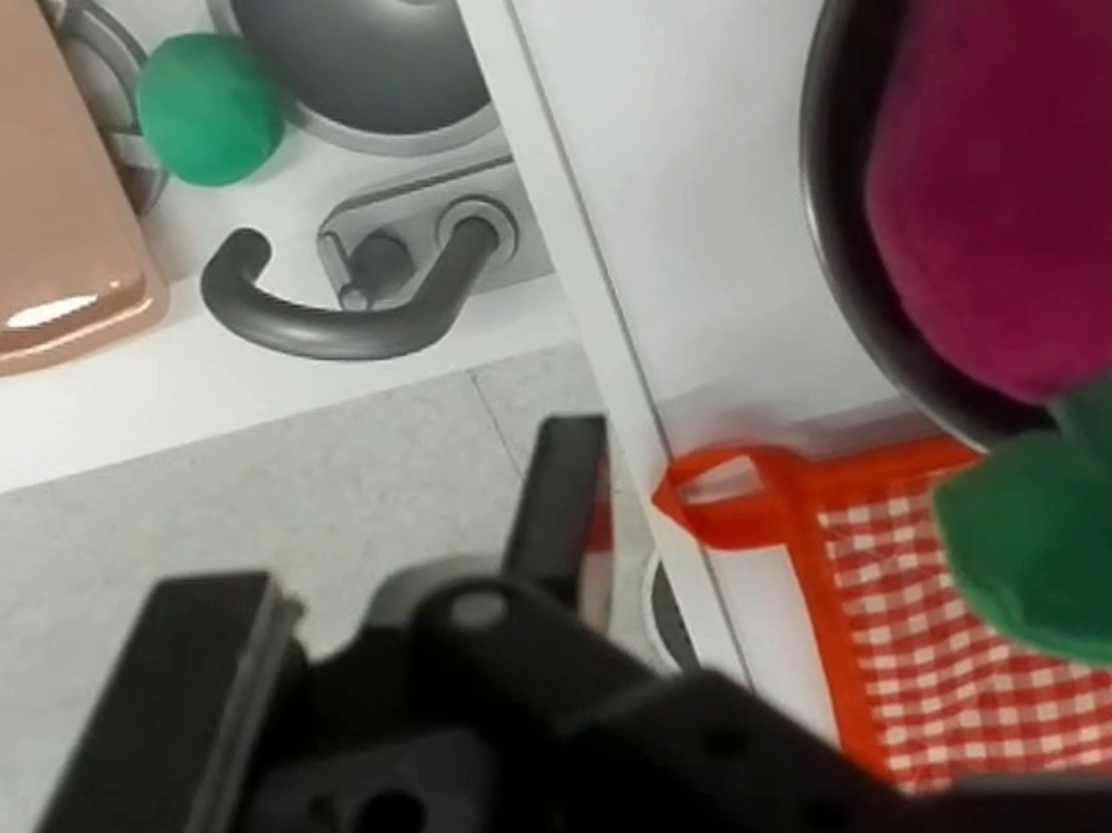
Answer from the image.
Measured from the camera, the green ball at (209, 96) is 0.614 m away.
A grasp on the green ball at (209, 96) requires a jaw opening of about 0.058 m.
